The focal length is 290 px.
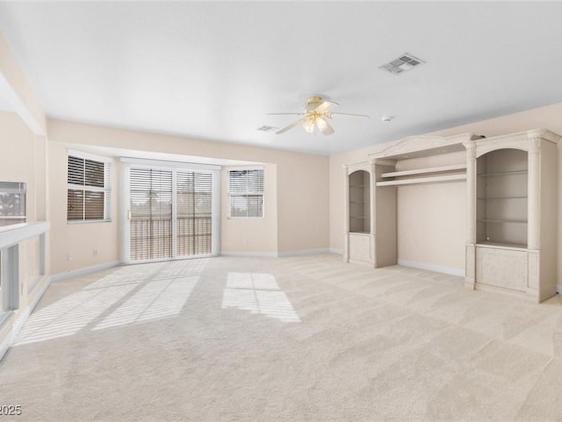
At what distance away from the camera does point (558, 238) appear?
13.0ft

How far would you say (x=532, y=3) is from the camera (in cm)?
204

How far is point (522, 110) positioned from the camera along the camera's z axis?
13.8 ft

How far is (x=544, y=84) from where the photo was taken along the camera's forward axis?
3.34m

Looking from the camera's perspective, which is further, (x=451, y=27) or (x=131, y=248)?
(x=131, y=248)

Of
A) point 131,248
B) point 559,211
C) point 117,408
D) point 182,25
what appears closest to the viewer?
point 117,408

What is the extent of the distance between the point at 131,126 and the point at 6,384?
4.13 meters

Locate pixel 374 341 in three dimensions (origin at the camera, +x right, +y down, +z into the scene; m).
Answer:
(0.82, 1.15, 2.58)

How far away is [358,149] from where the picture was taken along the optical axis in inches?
272

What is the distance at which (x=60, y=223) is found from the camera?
4.78 m

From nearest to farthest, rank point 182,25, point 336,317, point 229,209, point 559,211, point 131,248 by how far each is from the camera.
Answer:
point 182,25, point 336,317, point 559,211, point 131,248, point 229,209

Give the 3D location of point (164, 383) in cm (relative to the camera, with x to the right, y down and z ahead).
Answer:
(-79, 116, 198)

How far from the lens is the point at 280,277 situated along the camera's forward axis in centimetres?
504

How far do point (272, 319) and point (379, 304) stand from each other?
136 cm

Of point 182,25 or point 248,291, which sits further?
point 248,291

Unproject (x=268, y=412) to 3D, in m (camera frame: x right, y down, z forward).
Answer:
(-0.07, 1.17, 1.70)

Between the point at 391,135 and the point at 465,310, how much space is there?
350 centimetres

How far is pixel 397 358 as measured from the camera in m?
2.29

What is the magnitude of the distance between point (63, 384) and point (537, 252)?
4971 millimetres

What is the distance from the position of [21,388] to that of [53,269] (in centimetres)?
336

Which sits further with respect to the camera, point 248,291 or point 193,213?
point 193,213

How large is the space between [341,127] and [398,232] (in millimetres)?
2510

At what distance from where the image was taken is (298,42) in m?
2.50
